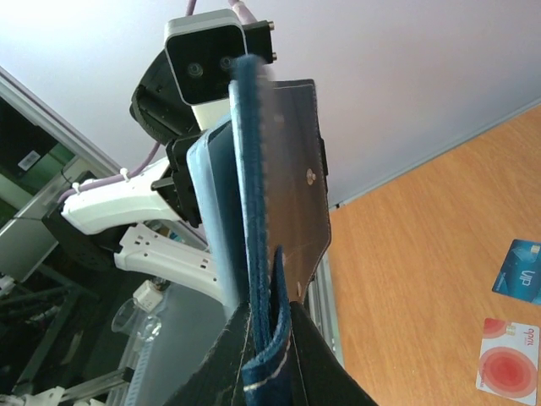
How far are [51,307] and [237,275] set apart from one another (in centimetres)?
405.6

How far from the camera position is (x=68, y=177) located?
826 millimetres

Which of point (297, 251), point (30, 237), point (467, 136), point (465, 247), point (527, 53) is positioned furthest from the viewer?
point (30, 237)

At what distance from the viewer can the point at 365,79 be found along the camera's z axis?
62.7 cm

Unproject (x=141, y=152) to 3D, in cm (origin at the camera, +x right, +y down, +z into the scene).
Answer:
(-28.2, -10.7, 73.9)

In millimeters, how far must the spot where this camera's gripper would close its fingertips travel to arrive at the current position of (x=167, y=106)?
220

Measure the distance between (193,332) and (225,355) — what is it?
2.499ft

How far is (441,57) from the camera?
1.957 feet

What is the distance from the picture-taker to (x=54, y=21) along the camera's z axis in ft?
1.880

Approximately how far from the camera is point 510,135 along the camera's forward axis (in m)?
0.567

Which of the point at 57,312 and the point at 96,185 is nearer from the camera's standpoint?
the point at 96,185

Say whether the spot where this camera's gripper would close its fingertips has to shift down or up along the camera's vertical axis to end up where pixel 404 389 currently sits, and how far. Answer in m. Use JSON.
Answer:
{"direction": "down", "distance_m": 0.206}

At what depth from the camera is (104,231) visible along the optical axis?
0.468 metres

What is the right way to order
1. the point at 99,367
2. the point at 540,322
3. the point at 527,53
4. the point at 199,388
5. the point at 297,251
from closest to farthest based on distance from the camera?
the point at 199,388
the point at 297,251
the point at 540,322
the point at 527,53
the point at 99,367

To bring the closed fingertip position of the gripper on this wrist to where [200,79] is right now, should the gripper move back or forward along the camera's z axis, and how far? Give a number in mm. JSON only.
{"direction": "forward", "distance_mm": 92}

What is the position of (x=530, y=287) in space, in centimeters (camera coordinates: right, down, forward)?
(32.3, 10.6, 40.4)

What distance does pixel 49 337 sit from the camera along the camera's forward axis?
306.8 cm

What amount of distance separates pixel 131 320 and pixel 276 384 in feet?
2.807

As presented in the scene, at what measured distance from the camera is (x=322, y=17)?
563 millimetres

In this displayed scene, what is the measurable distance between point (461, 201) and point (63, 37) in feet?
2.449

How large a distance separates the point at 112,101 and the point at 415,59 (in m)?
0.586

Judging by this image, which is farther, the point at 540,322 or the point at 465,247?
the point at 465,247

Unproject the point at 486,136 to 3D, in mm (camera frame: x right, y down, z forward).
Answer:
(397, -116, 599)

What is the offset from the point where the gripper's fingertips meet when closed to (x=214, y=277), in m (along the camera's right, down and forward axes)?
(-0.080, 0.080, 0.397)

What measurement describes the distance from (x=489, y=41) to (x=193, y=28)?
2.043ft

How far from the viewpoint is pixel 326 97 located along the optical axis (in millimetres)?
652

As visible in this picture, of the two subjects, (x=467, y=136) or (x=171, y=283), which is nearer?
(x=467, y=136)
